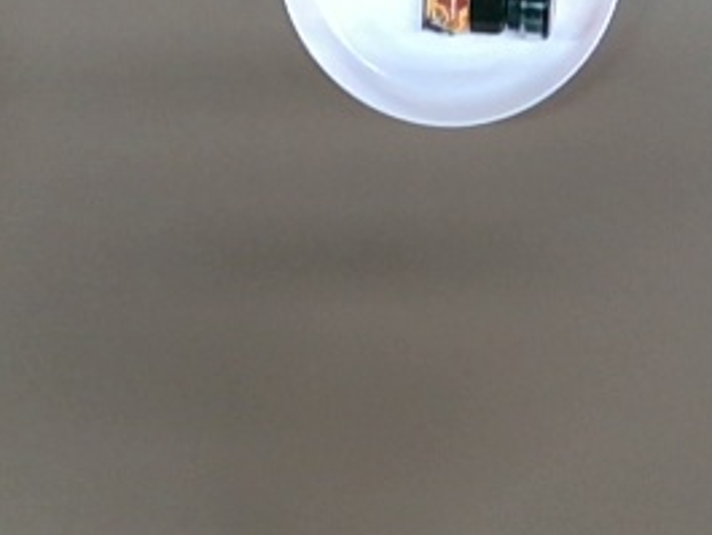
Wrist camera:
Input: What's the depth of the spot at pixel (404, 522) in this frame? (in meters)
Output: It's roughly 0.666 m from the lens.
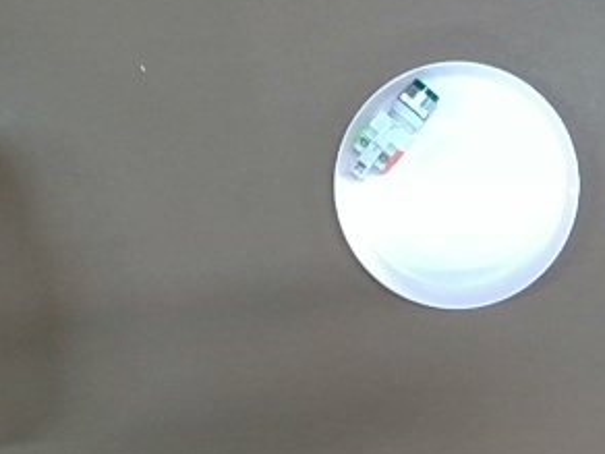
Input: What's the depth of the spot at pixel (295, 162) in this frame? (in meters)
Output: It's roughly 0.640 m from the lens.
